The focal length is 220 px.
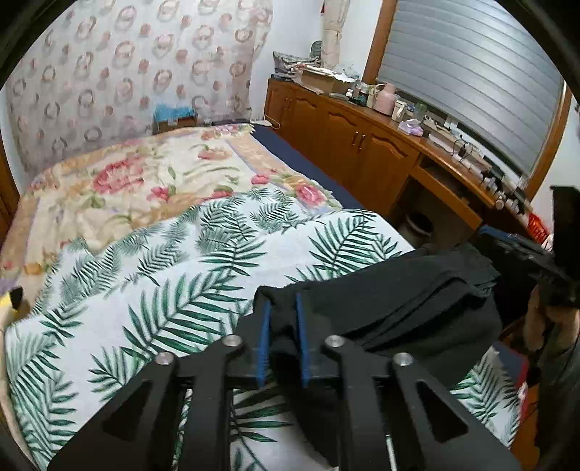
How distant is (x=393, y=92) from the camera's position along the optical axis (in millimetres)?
1151

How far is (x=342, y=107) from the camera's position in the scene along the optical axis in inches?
47.79

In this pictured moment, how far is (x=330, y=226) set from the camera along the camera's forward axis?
27.6cm

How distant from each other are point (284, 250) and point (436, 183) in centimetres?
107.0

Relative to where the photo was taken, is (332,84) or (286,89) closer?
(332,84)

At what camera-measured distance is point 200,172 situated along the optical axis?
0.783 metres

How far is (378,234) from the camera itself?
11.30 inches

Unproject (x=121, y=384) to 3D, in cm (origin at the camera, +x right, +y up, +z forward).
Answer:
(-13.0, -11.2, 11.4)

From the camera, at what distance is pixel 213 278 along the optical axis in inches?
7.78

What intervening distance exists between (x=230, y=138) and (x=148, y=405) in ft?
3.866

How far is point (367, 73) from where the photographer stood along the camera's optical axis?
1.301 metres

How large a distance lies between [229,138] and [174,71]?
969 mm

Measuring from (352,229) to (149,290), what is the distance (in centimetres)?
24.4

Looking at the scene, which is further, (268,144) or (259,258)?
(268,144)

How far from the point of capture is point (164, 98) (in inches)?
50.35

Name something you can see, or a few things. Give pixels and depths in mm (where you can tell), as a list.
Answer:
- wooden cabinet (355, 148): 1259 mm
- palm-leaf cloth (174, 275): 188 mm
- floral blanket (144, 180): 703 mm
- black garment (416, 300)

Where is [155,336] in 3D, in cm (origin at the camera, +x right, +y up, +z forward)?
(-10.6, -7.6, 15.0)
